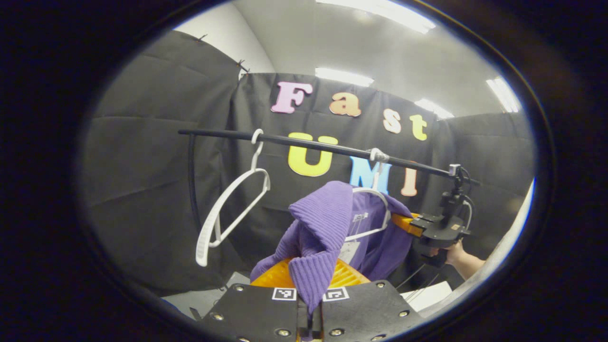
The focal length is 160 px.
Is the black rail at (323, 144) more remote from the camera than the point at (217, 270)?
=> no
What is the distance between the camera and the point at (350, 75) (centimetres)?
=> 210.0 cm
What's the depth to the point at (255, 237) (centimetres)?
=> 102.6 cm
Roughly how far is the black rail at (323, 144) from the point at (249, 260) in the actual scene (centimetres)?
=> 128.6 cm
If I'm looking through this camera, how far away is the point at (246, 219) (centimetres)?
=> 101.2 cm
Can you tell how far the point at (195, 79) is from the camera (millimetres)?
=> 582 mm
